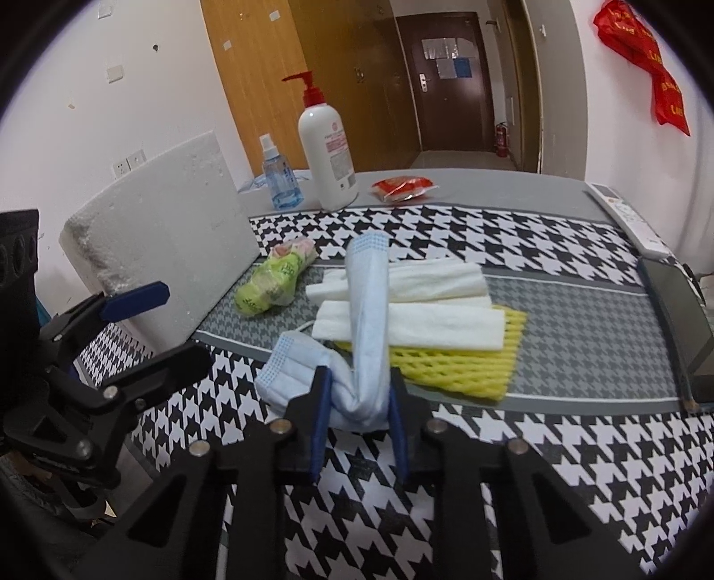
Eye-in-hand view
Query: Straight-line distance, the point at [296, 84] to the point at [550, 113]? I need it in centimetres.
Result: 147.1
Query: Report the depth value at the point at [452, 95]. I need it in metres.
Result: 2.575
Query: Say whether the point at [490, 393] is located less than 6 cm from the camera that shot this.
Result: No.
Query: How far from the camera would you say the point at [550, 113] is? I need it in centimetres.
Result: 102.7
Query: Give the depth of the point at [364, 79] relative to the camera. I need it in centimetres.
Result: 152.6
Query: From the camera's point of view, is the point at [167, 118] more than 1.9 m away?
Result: No.
